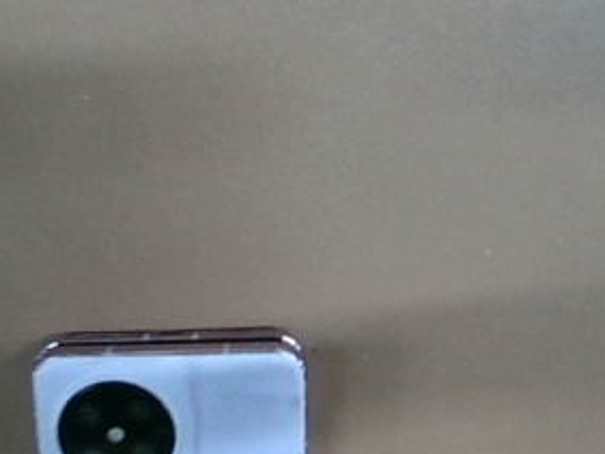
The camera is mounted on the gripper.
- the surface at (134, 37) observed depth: 0.216 m
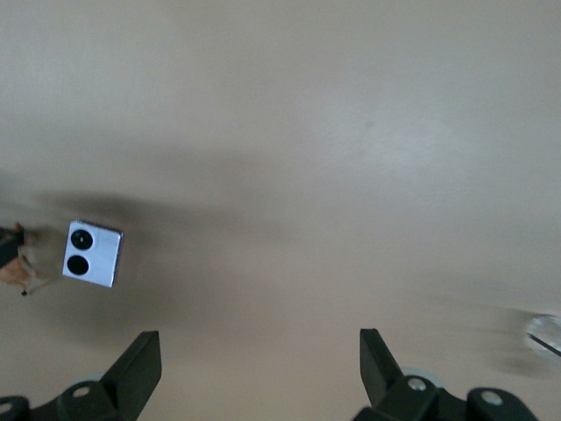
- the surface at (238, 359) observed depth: 0.528 m
